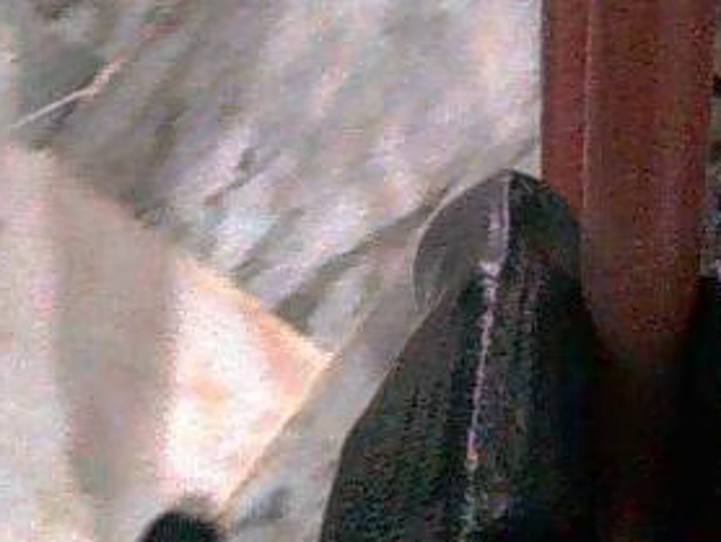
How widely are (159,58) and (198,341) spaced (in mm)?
244

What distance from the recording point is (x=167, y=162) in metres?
0.87

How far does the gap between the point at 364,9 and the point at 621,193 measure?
83.3 centimetres

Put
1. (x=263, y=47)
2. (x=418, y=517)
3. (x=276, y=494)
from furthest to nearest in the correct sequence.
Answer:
(x=263, y=47), (x=276, y=494), (x=418, y=517)

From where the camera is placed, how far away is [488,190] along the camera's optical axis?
9.0cm

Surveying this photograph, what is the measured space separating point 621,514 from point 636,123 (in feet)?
0.09

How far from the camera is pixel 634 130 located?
6.7cm

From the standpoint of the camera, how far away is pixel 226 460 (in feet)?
2.60

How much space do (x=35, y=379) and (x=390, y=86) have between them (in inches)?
13.72

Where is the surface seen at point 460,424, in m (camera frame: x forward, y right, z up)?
(0.062, 0.006, -0.009)

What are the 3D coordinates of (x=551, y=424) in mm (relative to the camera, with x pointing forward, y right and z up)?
(62, 11, -9)

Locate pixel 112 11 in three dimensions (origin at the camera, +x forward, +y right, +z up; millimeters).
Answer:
(919, -206, 219)

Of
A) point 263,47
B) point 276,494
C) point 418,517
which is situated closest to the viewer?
point 418,517

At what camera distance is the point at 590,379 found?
2.65 inches

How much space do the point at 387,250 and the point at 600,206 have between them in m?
0.74

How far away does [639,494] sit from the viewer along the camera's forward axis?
2.96 inches

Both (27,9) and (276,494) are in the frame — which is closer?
(276,494)

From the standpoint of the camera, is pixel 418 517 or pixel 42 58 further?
pixel 42 58

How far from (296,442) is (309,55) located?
0.31 metres

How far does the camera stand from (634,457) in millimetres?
75

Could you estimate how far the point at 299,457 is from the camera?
783 millimetres

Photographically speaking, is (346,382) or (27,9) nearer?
(346,382)

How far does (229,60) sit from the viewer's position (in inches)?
34.85
